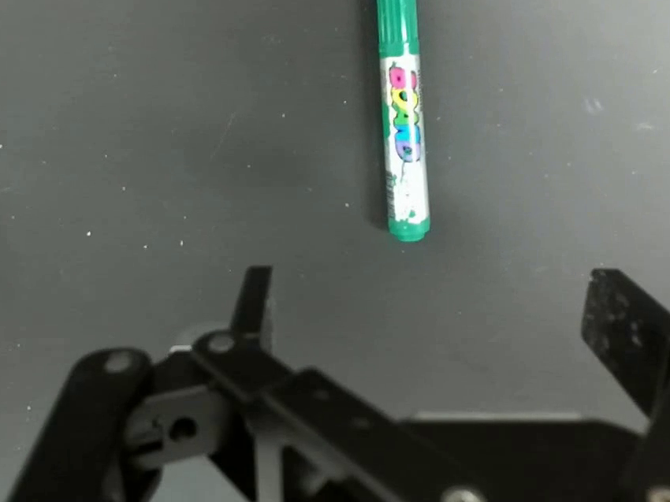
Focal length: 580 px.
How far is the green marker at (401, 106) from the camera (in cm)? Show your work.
Real size ≈ 1.7 cm
Edges: (382, 107), (422, 105)
Size in pixels = √((422 − 382)² + (107 − 105)²) = 40 px
Distance from the camera = focal length × real size ÷ size in pixels = 580 × 1.7 ÷ 40 = 24.6 cm
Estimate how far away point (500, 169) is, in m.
0.284
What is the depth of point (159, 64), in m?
0.260
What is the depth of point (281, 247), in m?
0.295
